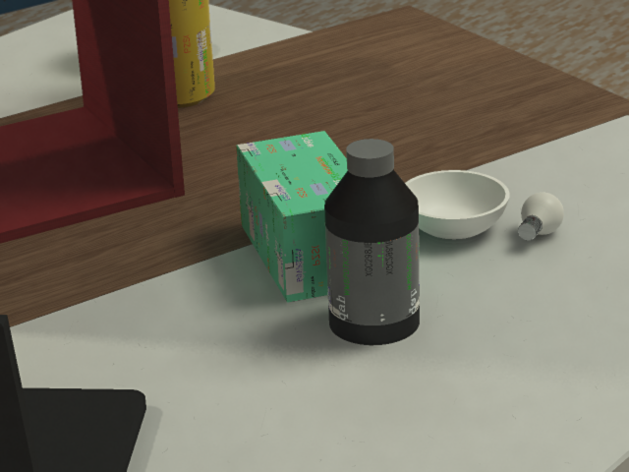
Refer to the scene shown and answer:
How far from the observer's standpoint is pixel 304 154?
118.9 cm

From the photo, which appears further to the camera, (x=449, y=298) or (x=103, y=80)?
(x=103, y=80)

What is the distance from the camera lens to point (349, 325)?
108.3cm

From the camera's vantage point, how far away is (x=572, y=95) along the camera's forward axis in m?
1.44

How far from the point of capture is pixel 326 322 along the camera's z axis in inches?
43.80

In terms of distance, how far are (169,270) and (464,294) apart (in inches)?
8.30

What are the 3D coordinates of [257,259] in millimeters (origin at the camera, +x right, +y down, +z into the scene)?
(-41, 17, 1195)

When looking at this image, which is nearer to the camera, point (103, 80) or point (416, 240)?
point (416, 240)

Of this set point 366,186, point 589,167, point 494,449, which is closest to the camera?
point 494,449

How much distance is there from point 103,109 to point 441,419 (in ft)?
1.66

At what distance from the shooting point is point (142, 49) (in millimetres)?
1267

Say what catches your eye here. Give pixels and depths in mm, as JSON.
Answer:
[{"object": "bowl", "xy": [458, 203], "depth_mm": 1245}, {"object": "bulb", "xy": [540, 215], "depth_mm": 1190}]

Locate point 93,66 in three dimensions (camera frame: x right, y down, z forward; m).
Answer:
(-0.183, -0.141, 1.382)

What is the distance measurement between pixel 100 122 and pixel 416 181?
0.31 metres

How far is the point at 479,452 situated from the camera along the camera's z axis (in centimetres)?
97.2

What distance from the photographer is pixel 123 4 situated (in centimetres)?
128.1

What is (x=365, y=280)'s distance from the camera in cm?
106.2

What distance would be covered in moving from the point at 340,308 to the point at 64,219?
0.27m
